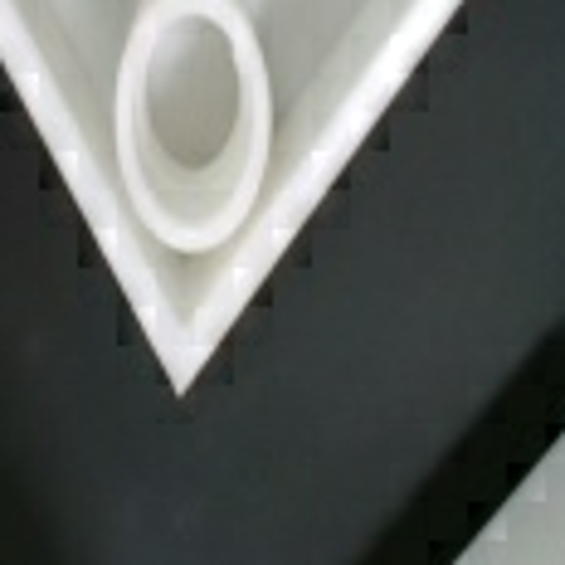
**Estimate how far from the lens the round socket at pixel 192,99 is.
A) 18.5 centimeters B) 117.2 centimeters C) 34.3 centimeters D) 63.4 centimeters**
A

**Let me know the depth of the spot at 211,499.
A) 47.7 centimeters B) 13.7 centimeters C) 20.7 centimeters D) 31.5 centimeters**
C

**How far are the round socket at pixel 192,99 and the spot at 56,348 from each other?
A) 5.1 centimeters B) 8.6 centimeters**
A

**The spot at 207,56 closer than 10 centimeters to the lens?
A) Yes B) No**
B

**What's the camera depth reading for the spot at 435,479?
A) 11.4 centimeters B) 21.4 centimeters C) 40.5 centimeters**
B

